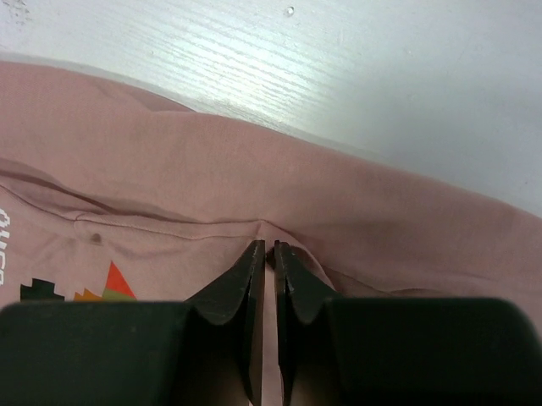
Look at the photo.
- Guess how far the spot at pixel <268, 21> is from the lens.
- About 15.0 cm.
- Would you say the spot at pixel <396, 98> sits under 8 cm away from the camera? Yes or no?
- No.
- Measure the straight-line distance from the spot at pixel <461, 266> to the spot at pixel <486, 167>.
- About 4.6 cm.
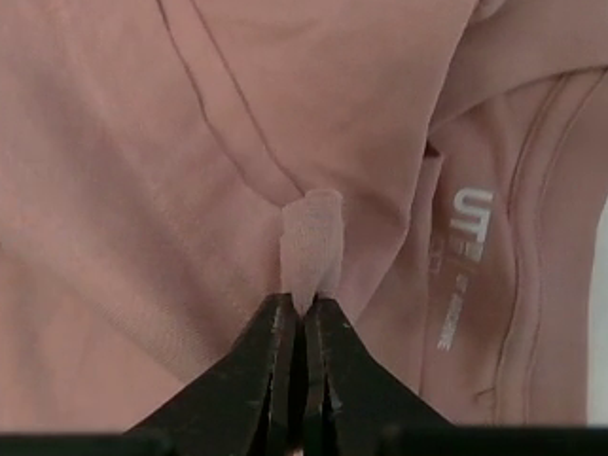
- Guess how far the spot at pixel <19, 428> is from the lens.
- About 22.4 cm.
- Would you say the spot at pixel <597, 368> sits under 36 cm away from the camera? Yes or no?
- Yes.
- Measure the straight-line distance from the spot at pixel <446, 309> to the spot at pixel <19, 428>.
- About 13.2 cm.
